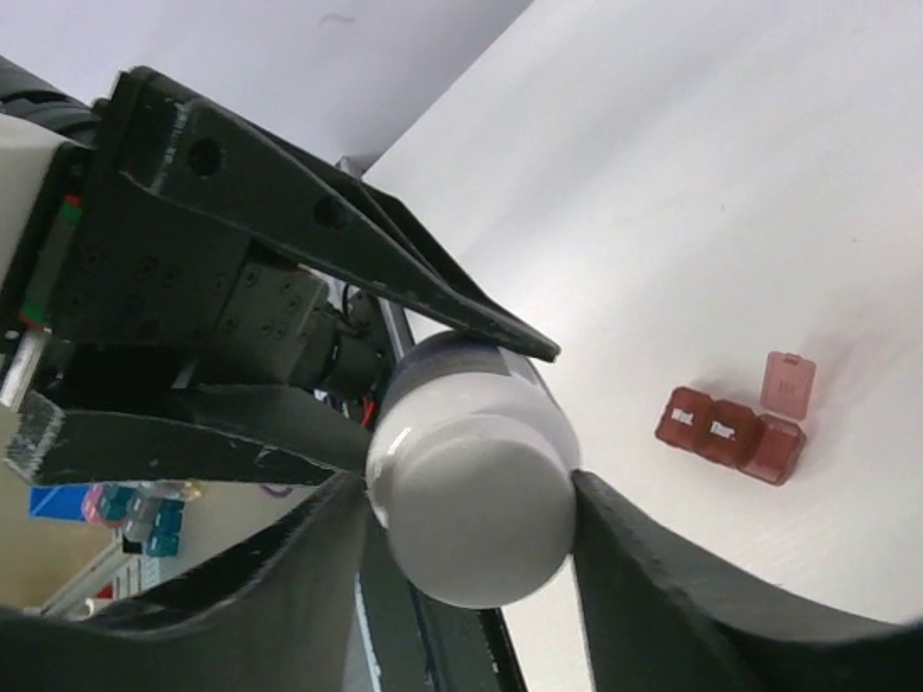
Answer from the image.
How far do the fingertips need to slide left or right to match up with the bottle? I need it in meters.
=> right: 0.002
